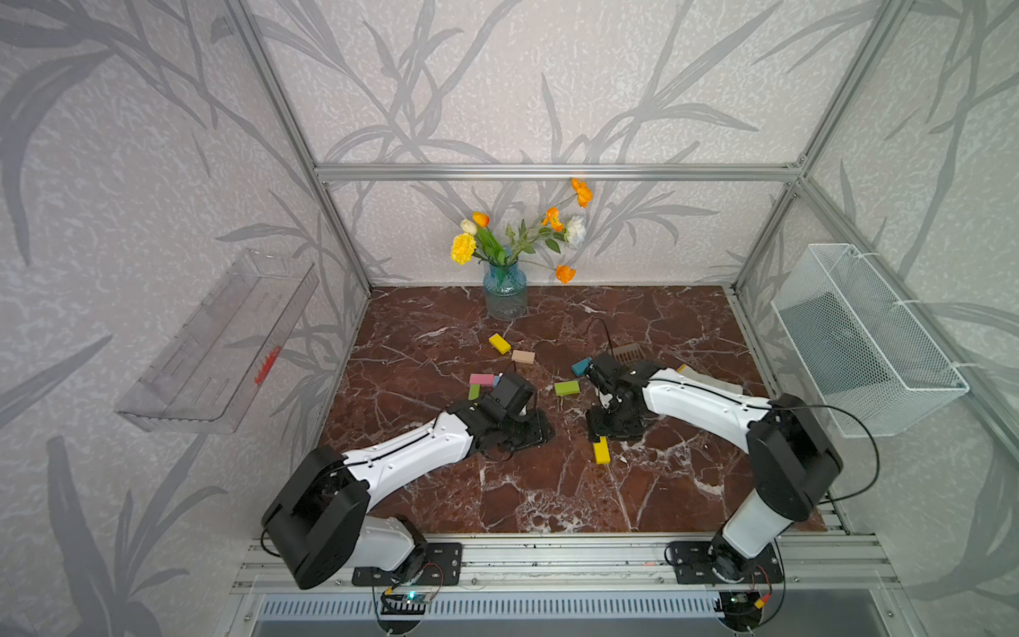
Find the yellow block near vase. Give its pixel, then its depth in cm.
(497, 341), 109.2 cm
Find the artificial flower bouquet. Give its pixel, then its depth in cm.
(472, 242), 92.4 cm
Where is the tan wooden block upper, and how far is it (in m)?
(520, 356), 1.059 m
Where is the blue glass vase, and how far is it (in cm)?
(505, 287), 105.9 cm
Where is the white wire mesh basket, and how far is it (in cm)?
(890, 383), 60.9 cm
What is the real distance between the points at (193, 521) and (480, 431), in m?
0.519
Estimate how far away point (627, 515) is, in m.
0.811
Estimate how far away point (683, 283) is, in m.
1.268
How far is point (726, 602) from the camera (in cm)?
78.8
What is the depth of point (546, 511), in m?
0.818
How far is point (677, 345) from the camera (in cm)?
109.4
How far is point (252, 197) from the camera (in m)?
0.785
